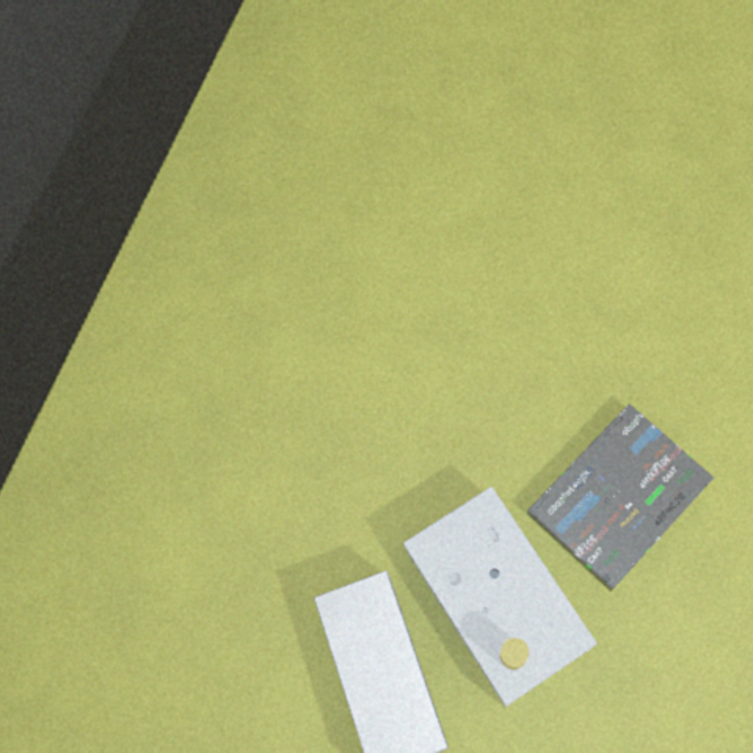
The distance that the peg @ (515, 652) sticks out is 32 millimetres.
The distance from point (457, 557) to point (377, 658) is 82 millimetres.
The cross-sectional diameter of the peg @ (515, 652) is 18 millimetres.
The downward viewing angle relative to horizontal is 71°.
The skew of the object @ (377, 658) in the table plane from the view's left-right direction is 71°.
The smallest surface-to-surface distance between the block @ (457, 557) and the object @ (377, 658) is 19 millimetres.
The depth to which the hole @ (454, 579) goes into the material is 4 millimetres.
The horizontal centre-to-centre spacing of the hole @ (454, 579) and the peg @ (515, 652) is 62 millimetres.
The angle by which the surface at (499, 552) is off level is 0°.
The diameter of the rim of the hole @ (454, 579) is 8 millimetres.
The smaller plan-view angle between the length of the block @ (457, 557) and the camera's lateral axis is 59°.
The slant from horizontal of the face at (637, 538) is 0°.
